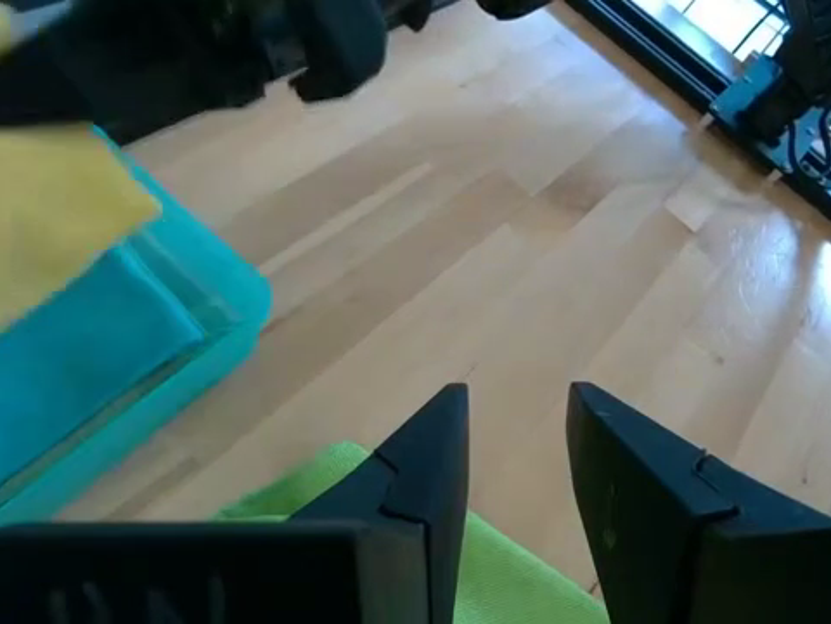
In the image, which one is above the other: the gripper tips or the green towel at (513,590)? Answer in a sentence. In the image, the gripper tips are above the green towel at (513,590).
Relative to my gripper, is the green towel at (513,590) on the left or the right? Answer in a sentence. To grasp the green towel at (513,590), the jaws have to slide right.
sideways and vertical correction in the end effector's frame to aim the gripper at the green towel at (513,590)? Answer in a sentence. To center the green towel at (513,590) on the tool axis, the gripper moves 0.024 m to the right and 0.229 m down.
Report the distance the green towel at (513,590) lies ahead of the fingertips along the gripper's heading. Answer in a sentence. Along the tool axis, the green towel at (513,590) sits beyond the tool tip by 0.178 m.
